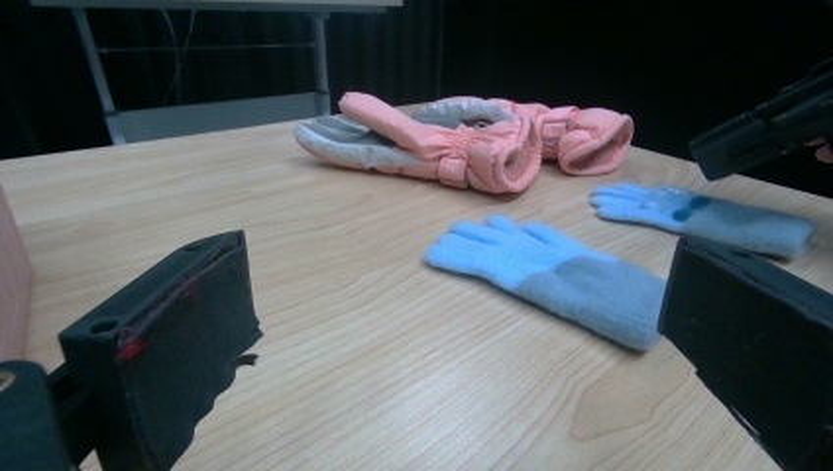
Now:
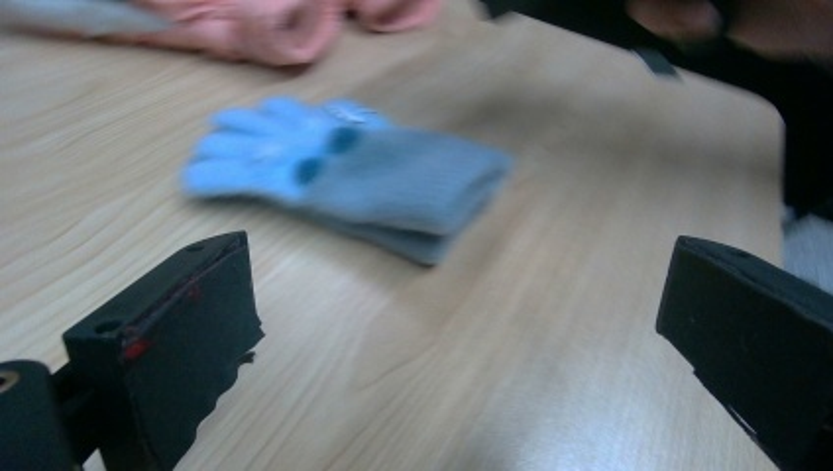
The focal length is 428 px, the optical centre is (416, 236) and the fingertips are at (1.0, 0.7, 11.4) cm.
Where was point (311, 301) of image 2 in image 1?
[531, 362]
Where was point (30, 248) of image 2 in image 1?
[328, 290]
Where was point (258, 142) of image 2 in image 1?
[489, 239]
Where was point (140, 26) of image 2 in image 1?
[401, 161]
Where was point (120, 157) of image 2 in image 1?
[385, 241]
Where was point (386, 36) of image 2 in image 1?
[579, 178]
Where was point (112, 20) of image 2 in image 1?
[383, 157]
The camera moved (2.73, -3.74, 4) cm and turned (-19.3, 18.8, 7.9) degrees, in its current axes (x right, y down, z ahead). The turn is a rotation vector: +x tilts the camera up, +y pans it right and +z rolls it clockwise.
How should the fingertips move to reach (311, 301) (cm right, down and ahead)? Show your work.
Match in image 1: (531, 362)
Lens distortion: small
Corrected for the turn = (531, 362) rotated by (19.3, -18.8, -7.9) degrees = (391, 206)
Parallax in y = 206 − 301 = -95 px
Pixels from centre = 206 − 236 = -30 px
Depth = (focal length × move down − pixels from centre × move ahead) ÷ parallax = (428 × (-3.74) − (-30) × 4) ÷ (-95) = (-1600.72 − (-120)) ÷ (-95) = -1480.72 ÷ (-95) = 15.6 cm
Right of the camera = (x − centre x) × depth ÷ focal length = (311 − 416) × 15.6 ÷ 428 = -3.8 cm
Down from the camera = (y − centre y) × depth ÷ focal length = (301 − 236) × 15.6 ÷ 428 = 2.4 cm
Offset = (right, down, depth) − fingertips = (-3.8, 2.4, 15.6) − (1.0, 0.7, 11.4) = (-4.8, 1.7, 4.2) cm
Between the fingers? no
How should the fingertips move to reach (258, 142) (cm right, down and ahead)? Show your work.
Match in image 1: (489, 239)
Lens distortion: small
Corrected for the turn = (489, 239) rotated by (19.3, -18.8, -7.9) degrees = (336, 88)
Parallax in x = 336 − 258 = 78 px
Pixels from centre = 336 − 416 = -80 px
Depth = (focal length × move right − pixels from centre × move ahead) ÷ parallax = (428 × 2.73 − (-80) × 4) ÷ 78 = (1168.44 − (-320)) ÷ 78 = 1488.44 ÷ 78 = 19.1 cm
Right of the camera = (x − centre x) × depth ÷ focal length = (258 − 416) × 19.1 ÷ 428 = -7.1 cm
Down from the camera = (y − centre y) × depth ÷ focal length = (142 − 236) × 19.1 ÷ 428 = -4.2 cm
Offset = (right, down, depth) − fingertips = (-7.1, -4.2, 19.1) − (1.0, 0.7, 11.4) = (-8.1, -4.9, 7.7) cm
Between the fingers? no
